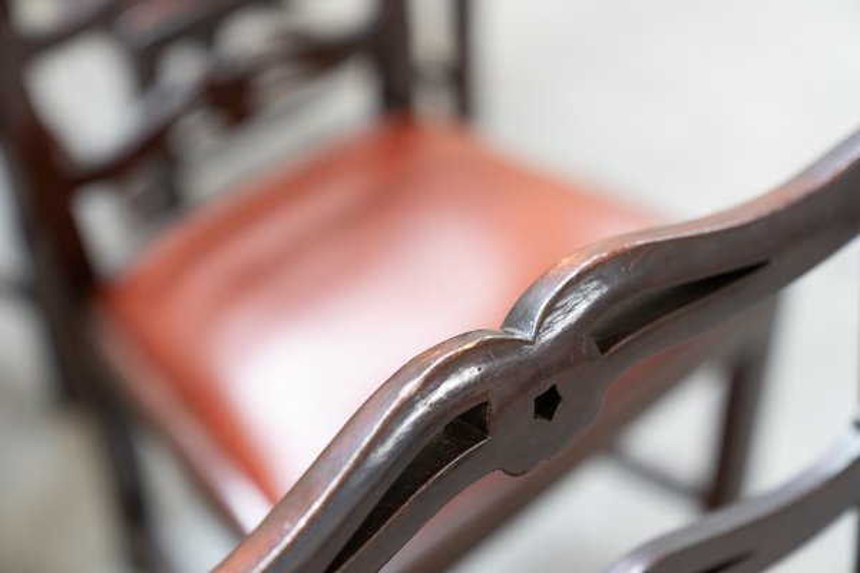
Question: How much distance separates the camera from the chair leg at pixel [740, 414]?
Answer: 1.43 metres.

